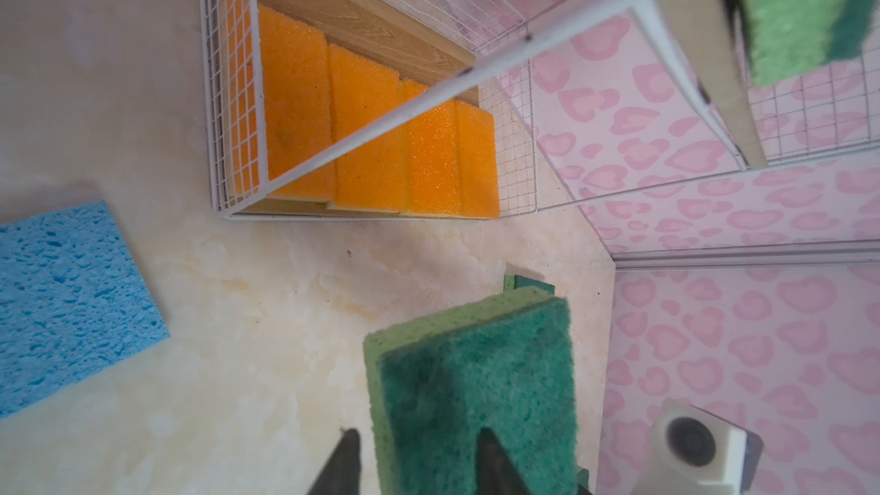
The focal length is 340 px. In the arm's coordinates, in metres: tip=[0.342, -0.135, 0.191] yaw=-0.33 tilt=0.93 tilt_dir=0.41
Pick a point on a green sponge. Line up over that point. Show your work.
Green sponge: at (467, 368)
Where the gripper would land: (407, 446)
Offset right in the picture ≈ 0.016 m
Offset up in the picture ≈ 0.019 m
Picture right, in the arm's axes = (cos(yaw), sin(yaw)) = (cos(-0.33), sin(-0.33)) = (0.946, -0.324)
Picture up, in the arm's axes = (-sin(yaw), cos(yaw)) = (0.324, 0.946)
Move = offset right × picture right + offset up × picture up = 0.016 × (0.946, -0.324) + 0.019 × (0.324, 0.946) = (0.021, 0.013) m
New position = tip + move = (0.342, -0.135) + (0.021, 0.013) = (0.363, -0.122) m
Length of the move = √(0.021² + 0.013²) = 0.025 m
Lined up before moving (within 0.02 m)? 0.025 ≥ 0.02, so no
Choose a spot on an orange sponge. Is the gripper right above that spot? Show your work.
Orange sponge: at (474, 122)
Where the gripper would land: (407, 446)
Offset right in the picture ≈ 0.233 m
Offset up in the picture ≈ 0.215 m
Picture right, in the arm's axes = (cos(yaw), sin(yaw)) = (cos(-0.33), sin(-0.33)) = (0.946, -0.324)
Picture up, in the arm's axes = (-sin(yaw), cos(yaw)) = (0.324, 0.946)
Move = offset right × picture right + offset up × picture up = 0.233 × (0.946, -0.324) + 0.215 × (0.324, 0.946) = (0.290, 0.128) m
New position = tip + move = (0.342, -0.135) + (0.290, 0.128) = (0.632, -0.007) m
Length of the move = √(0.290² + 0.128²) = 0.317 m
Lined up (within 0.02 m)? 0.317 ≥ 0.02, so no
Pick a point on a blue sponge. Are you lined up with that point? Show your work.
Blue sponge: at (50, 309)
Where the gripper would land: (407, 446)
Offset right in the picture ≈ -0.076 m
Offset up in the picture ≈ 0.033 m
Picture right, in the arm's axes = (cos(yaw), sin(yaw)) = (cos(-0.33), sin(-0.33)) = (0.946, -0.324)
Picture up, in the arm's axes = (-sin(yaw), cos(yaw)) = (0.324, 0.946)
Move = offset right × picture right + offset up × picture up = -0.076 × (0.946, -0.324) + 0.033 × (0.324, 0.946) = (-0.061, 0.056) m
New position = tip + move = (0.342, -0.135) + (-0.061, 0.056) = (0.281, -0.079) m
Length of the move = √((-0.061)² + 0.056²) = 0.083 m
Lined up (within 0.02 m)? 0.083 ≥ 0.02, so no
